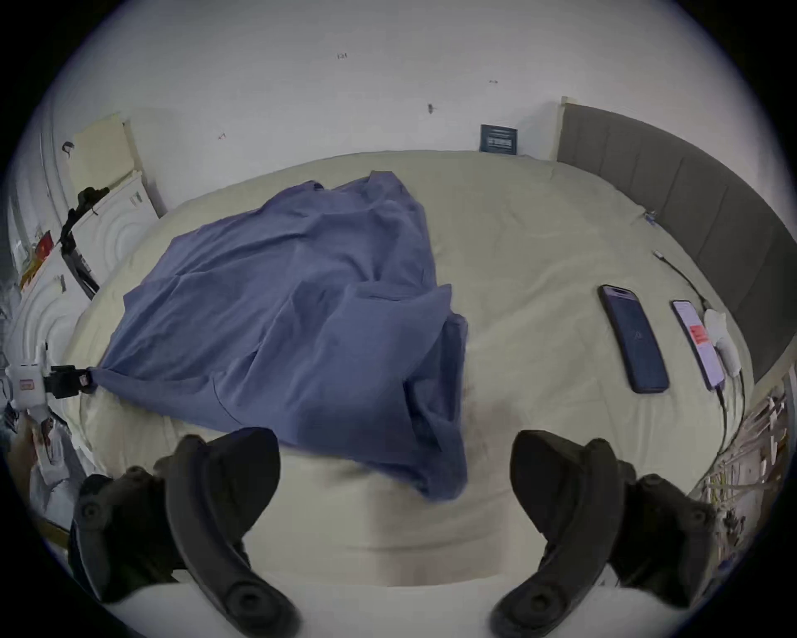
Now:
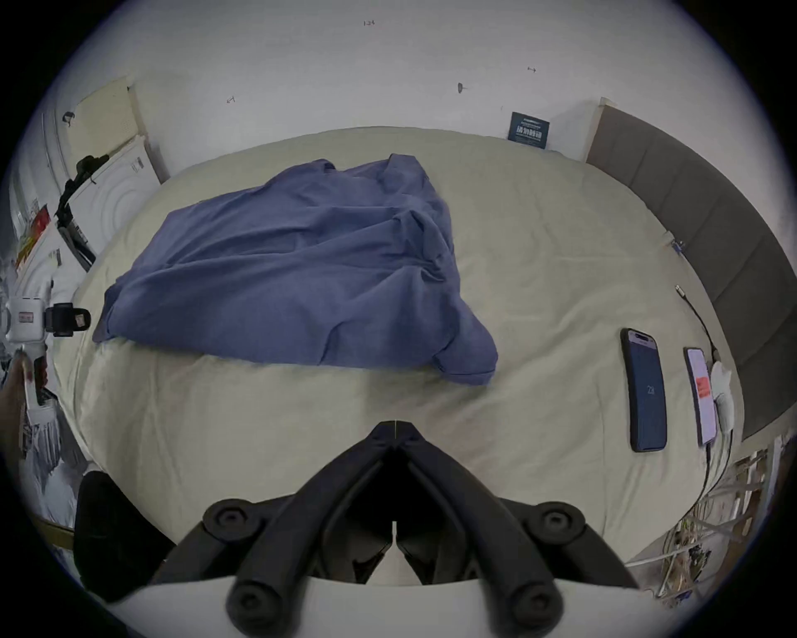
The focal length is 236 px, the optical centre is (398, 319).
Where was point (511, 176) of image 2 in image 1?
[482, 179]
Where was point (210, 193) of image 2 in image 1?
[210, 219]
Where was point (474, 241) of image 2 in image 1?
[448, 230]
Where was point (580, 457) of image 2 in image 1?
[576, 396]
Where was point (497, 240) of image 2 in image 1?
[469, 228]
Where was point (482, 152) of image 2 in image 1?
[455, 163]
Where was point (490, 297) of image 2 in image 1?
[464, 269]
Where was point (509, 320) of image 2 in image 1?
[483, 285]
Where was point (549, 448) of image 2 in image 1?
[540, 388]
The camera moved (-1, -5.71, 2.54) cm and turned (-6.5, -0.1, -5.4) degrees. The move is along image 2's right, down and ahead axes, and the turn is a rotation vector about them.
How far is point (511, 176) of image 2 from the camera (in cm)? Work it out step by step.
In image 1: (482, 179)
Lens distortion: too large to triangulate
Depth by eye ~ 40.3 cm
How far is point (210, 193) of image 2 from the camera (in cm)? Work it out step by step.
In image 1: (210, 219)
Lens distortion: too large to triangulate
Depth by eye ~ 42.0 cm
